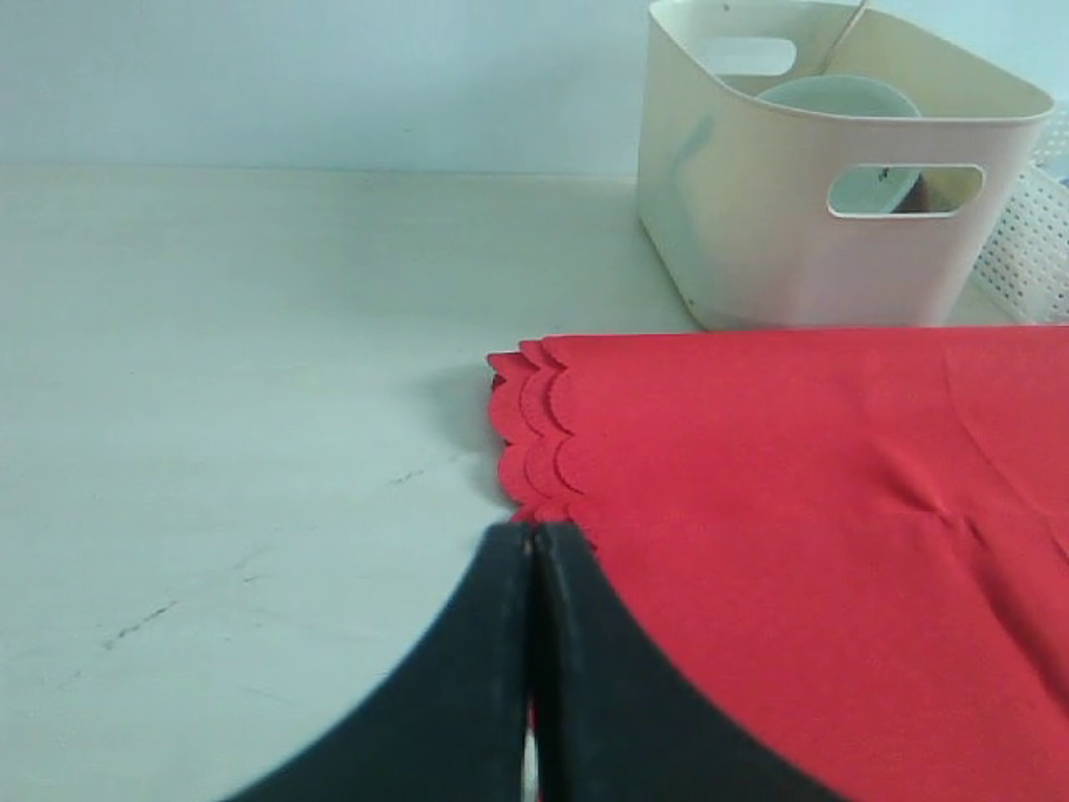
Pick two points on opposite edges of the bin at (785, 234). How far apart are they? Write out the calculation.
Actual span: about 23.1 cm
Opposite edges: (638, 164), (1026, 164)
Span in the image = 1026 - 638 = 388 px
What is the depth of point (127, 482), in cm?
36.8
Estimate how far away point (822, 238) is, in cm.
41.9
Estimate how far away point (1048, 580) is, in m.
0.34
